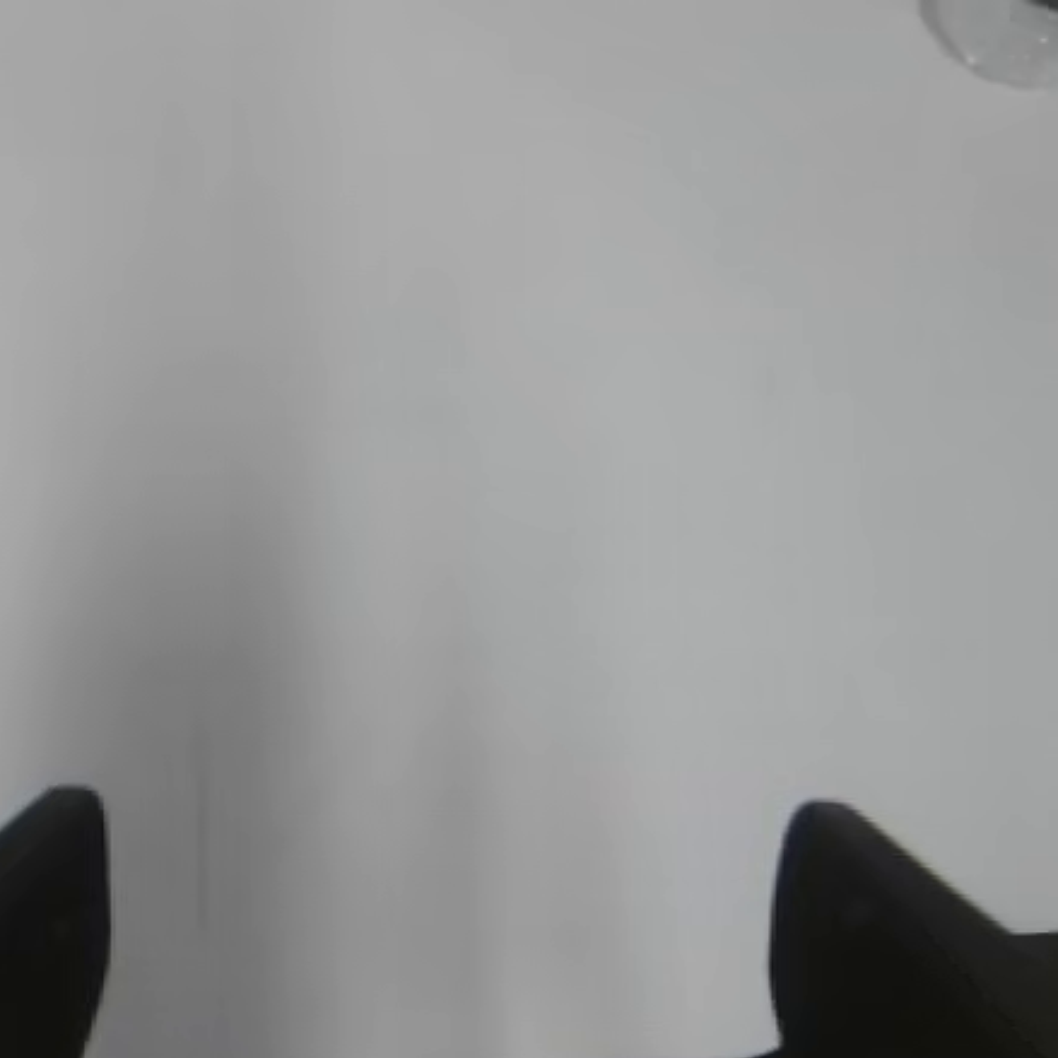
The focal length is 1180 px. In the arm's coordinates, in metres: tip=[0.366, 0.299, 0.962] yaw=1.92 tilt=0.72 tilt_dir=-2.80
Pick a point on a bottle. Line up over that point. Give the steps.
Bottle: at (1013, 42)
Going straight down, the gripper lands at: (441, 943)
Gap right in the image ≈ 0.185 m
Gap up in the image ≈ 0.287 m
Image right, in the arm's axes = (cos(yaw), sin(yaw)) = (cos(1.92), sin(1.92)) = (-0.342, 0.940)
Image up, in the arm's axes = (-sin(yaw), cos(yaw)) = (-0.940, -0.342)
Move = gap right · image right + gap up · image up = 0.185 · (-0.342, 0.940) + 0.287 · (-0.940, -0.342) = (-0.333, 0.076) m
New position = tip + move = (0.366, 0.299) + (-0.333, 0.076) = (0.033, 0.375) m
Distance to move = √((-0.333)² + 0.076²) = 0.342 m
Already lined up (within 0.02 m)? 0.342 ≥ 0.02, so no
